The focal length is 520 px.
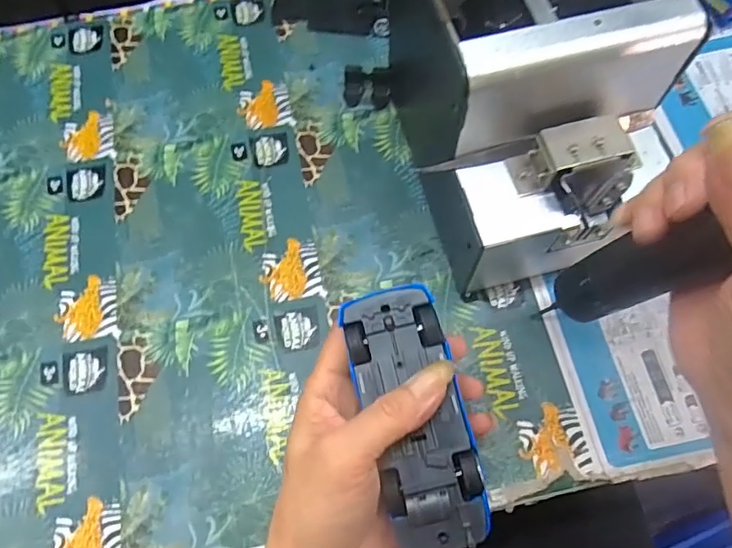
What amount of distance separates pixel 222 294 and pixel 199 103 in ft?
0.544

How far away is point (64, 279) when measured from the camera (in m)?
0.361

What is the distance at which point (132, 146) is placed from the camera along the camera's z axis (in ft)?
1.317

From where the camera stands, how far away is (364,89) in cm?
41.3

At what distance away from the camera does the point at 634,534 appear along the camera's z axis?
46.1cm

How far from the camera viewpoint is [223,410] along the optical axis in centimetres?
32.5

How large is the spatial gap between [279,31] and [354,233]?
20.4cm

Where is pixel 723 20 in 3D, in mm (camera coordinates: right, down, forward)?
(292, -207, 422)

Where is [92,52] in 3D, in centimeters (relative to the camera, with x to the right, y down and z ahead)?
(-23.1, -18.7, 43.6)

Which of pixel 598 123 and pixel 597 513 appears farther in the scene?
pixel 597 513

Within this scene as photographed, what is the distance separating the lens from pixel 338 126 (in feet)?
1.330

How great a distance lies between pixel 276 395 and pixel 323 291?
0.248ft

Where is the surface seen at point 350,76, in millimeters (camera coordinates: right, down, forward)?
(-12, -158, 413)

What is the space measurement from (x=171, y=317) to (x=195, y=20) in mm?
267

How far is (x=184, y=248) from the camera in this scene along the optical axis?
0.369m

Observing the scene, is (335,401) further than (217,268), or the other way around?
(217,268)

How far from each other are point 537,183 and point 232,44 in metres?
0.294

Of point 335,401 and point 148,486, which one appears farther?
point 148,486

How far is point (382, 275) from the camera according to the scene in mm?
359

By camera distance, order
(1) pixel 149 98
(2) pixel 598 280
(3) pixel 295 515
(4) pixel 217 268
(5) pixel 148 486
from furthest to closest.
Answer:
(1) pixel 149 98
(4) pixel 217 268
(5) pixel 148 486
(2) pixel 598 280
(3) pixel 295 515

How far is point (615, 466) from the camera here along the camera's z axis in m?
0.308

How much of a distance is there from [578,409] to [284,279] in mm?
209

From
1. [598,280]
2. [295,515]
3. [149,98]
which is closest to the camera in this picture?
[295,515]
